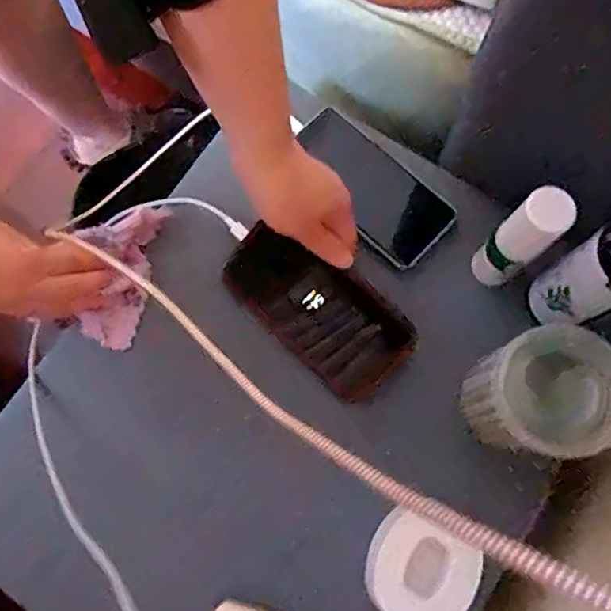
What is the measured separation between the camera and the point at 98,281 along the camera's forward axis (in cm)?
46.3

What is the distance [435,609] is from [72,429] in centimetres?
31.8

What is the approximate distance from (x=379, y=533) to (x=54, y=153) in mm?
986

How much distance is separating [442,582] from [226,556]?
169mm

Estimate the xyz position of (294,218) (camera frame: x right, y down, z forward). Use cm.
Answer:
(-0.9, -6.5, 41.5)

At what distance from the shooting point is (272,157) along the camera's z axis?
0.384 meters

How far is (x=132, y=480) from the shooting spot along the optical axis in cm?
46.2

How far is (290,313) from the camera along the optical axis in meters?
0.475

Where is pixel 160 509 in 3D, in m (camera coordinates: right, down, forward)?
(-0.121, 0.169, 0.457)

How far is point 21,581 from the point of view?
1.455 feet

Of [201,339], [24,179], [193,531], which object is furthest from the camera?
[24,179]

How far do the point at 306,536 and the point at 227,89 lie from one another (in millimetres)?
346

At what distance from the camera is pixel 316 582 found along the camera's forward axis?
1.452 ft

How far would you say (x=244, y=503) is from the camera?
1.540 feet

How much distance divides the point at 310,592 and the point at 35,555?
23.1 cm

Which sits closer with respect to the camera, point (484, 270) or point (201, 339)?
point (201, 339)

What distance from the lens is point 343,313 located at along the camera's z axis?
46.5 centimetres

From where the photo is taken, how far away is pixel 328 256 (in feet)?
1.472

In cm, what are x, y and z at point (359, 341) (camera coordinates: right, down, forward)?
(4.4, 2.9, 46.1)

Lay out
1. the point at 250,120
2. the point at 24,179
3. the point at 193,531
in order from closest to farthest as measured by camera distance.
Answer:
the point at 250,120
the point at 193,531
the point at 24,179

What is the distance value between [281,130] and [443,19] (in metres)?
0.243

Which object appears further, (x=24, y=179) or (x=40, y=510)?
(x=24, y=179)

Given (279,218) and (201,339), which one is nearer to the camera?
(201,339)
